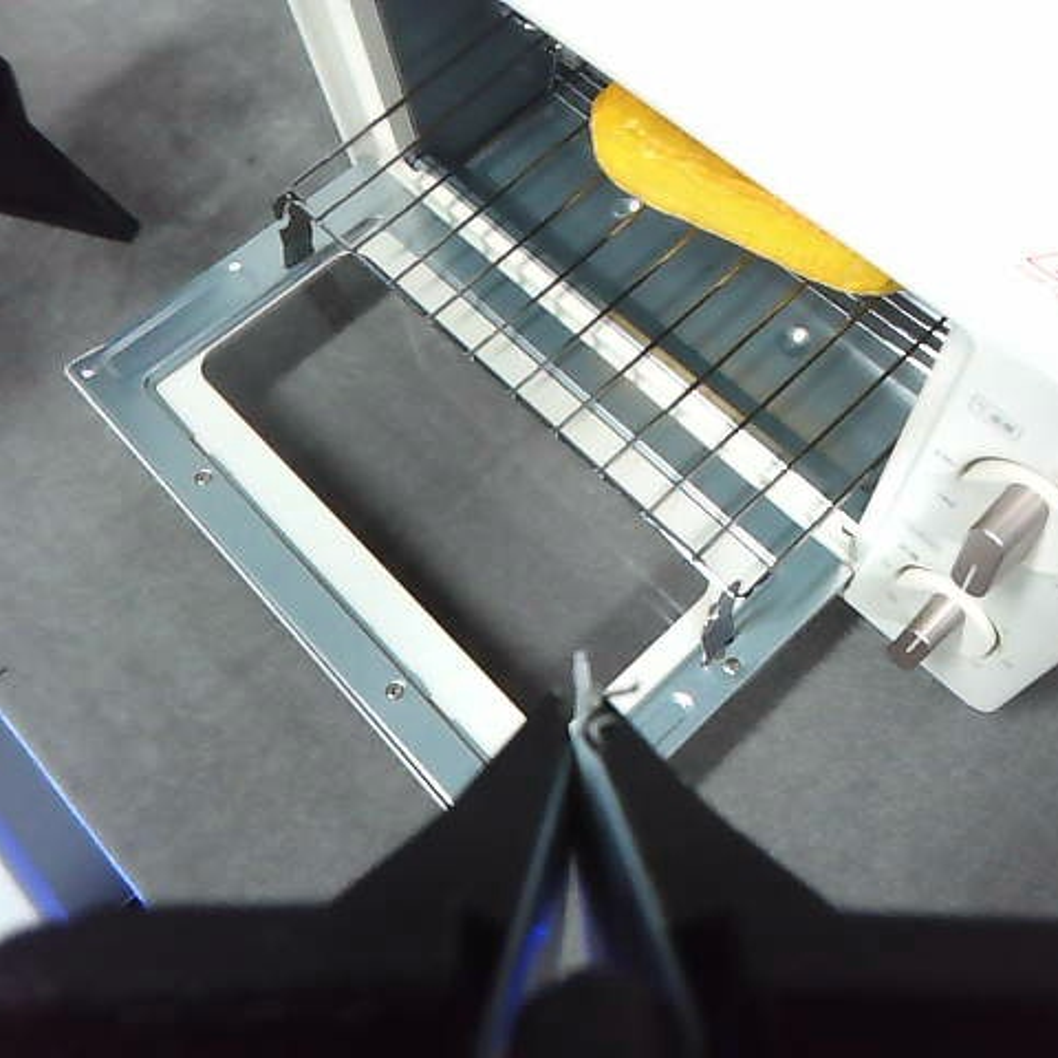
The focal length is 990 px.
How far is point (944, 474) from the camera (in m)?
0.263
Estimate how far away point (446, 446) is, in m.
0.444
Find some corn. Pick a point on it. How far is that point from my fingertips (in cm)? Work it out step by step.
Where the fingertips would meet: at (578, 717), depth: about 13.4 cm
Corn: at (730, 192), depth: about 34.6 cm
Ahead = object depth - fingertip depth = 34.6 - 13.4 = 21.2 cm
Right of the fingertips: about 5.3 cm
Down from the fingertips: about -14.2 cm
Distance = sqrt(ahead^2 + right^2 + down^2) = sqrt(21.2^2 + 5.3^2 + (-14.2)^2) = 26.1 cm
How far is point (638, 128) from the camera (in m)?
0.354
